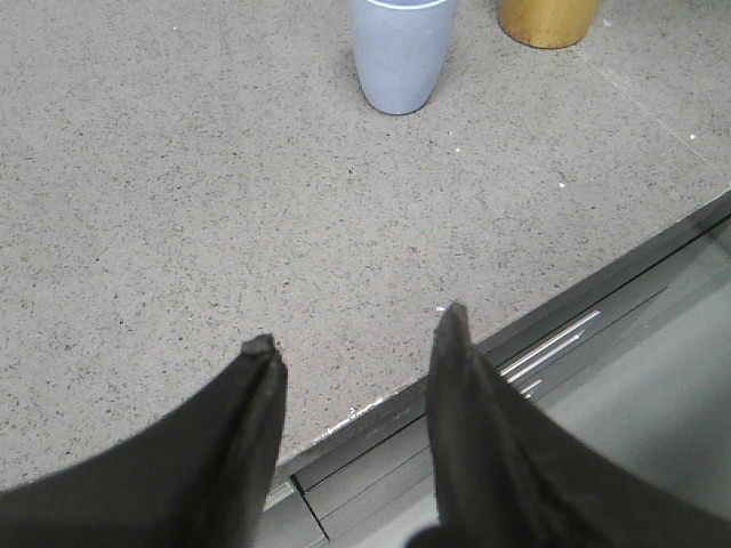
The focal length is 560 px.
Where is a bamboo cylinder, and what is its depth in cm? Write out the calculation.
Location: (541, 23)
Endpoints: (500, 24), (589, 24)
Span in the image = 589 - 500 = 89 px
True span ≈ 7.3 cm
Distance from the camera = focal length * true span / span in the image = 560 * 7.3 / 89 = 45.9 cm
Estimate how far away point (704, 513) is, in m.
0.07
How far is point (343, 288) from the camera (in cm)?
36.6
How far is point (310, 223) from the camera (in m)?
0.39
